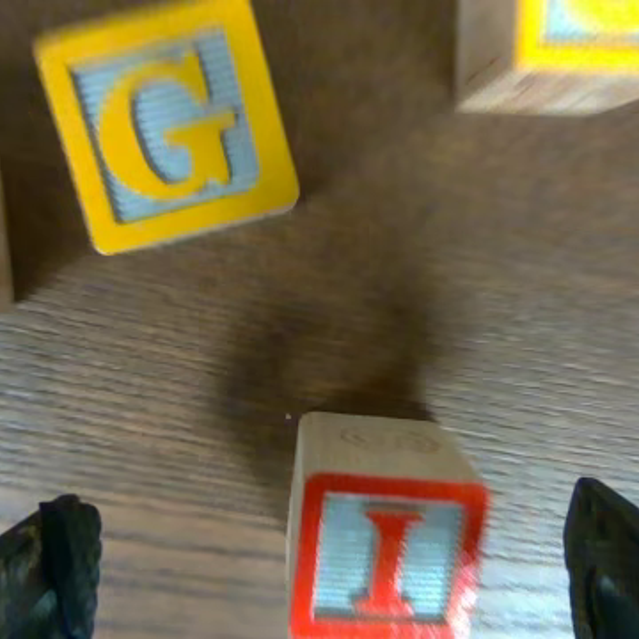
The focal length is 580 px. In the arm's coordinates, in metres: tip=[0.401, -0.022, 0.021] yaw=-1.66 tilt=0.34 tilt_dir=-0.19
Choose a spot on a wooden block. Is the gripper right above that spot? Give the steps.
Wooden block: at (389, 497)
Spot straight below the gripper: (307, 524)
Gap right in the picture ≈ 0.013 m
Gap up in the picture ≈ 0.006 m
Picture right, in the arm's axes = (cos(yaw), sin(yaw)) = (cos(-1.66), sin(-1.66)) = (-0.089, -0.996)
Picture up, in the arm's axes = (-sin(yaw), cos(yaw)) = (0.996, -0.089)
Move = gap right × picture right + gap up × picture up = 0.013 × (-0.089, -0.996) + 0.006 × (0.996, -0.089) = (0.005, -0.013) m
New position = tip + move = (0.401, -0.022) + (0.005, -0.013) = (0.406, -0.035) m
Length of the move = √(0.005² + (-0.013)²) = 0.014 m
Lined up (within 0.02 m)? 0.014 < 0.02, so yes
